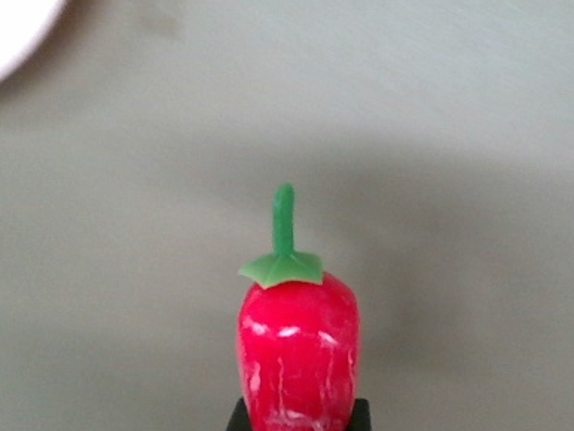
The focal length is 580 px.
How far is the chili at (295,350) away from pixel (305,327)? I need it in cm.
Estimated: 0.6cm.
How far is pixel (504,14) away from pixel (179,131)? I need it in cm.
Estimated: 15.3cm.
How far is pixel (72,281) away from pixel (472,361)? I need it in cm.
Estimated: 20.2cm.
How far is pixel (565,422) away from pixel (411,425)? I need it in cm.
Estimated: 7.4cm.
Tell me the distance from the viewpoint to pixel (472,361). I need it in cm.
26.7cm from the camera.
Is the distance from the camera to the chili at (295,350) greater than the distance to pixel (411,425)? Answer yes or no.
no
